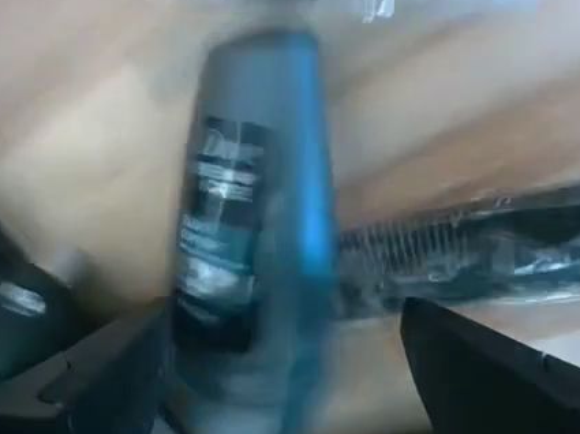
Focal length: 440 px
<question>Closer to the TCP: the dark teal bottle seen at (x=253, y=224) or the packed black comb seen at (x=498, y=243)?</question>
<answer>Should be the dark teal bottle.</answer>
